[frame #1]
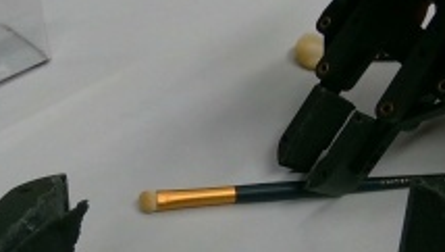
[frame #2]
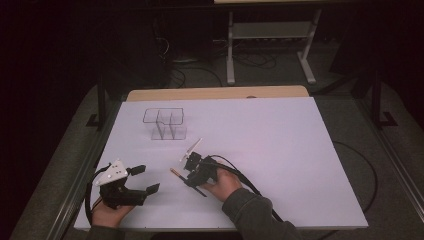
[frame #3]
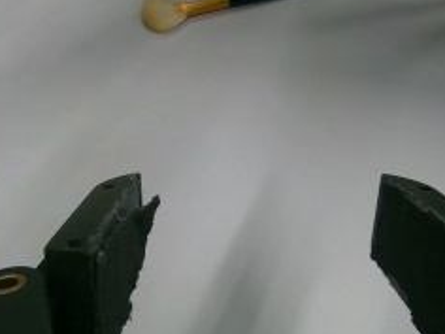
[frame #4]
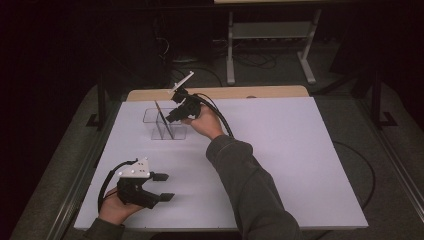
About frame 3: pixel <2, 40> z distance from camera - 23 centimeters
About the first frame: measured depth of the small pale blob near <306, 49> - 29 centimeters
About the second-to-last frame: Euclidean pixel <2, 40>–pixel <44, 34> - 2 centimeters
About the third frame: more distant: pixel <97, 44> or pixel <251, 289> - Pixel <97, 44>
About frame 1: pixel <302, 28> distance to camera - 33 centimeters
